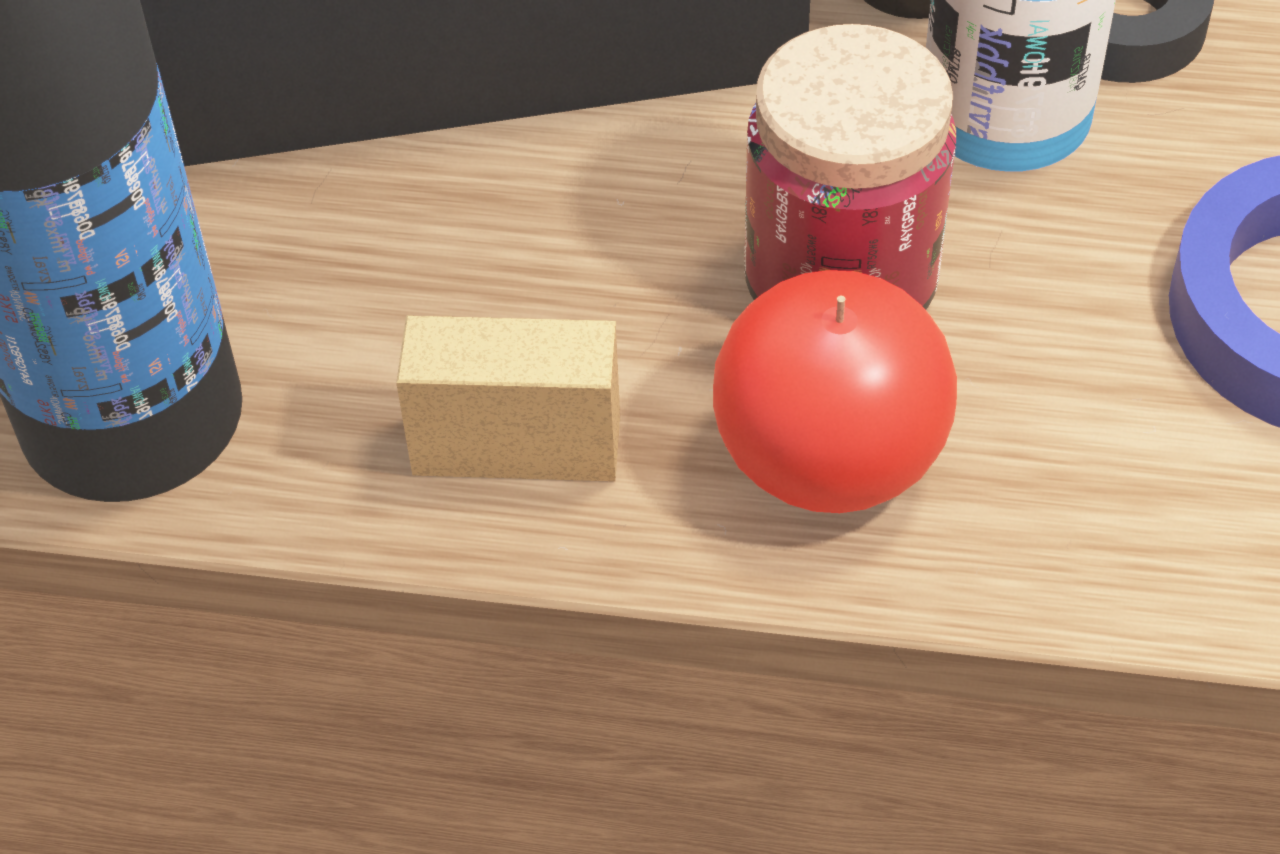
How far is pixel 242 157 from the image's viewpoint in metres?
0.851

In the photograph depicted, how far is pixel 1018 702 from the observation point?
73.7cm

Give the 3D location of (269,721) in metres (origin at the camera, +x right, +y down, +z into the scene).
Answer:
(-0.262, 0.209, 1.633)

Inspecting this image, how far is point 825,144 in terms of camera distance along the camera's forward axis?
719mm

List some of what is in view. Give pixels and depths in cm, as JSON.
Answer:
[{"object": "jar", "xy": [849, 161], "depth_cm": 71.7}]

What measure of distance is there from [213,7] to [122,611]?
971 mm

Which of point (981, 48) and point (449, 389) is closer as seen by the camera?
point (449, 389)

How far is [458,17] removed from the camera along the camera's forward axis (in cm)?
81.5

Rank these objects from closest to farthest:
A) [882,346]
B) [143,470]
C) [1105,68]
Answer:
1. [882,346]
2. [143,470]
3. [1105,68]

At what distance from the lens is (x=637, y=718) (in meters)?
1.628

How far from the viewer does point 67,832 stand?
1.585 m

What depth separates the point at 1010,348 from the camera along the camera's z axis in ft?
2.589

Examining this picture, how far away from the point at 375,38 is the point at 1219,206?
300 mm

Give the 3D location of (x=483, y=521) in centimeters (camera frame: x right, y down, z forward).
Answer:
(-5.1, 3.1, 75.1)

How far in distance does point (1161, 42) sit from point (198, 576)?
0.398 metres

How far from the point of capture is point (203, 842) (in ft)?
5.176

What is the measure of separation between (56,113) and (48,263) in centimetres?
5.7

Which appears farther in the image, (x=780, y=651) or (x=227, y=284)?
(x=227, y=284)
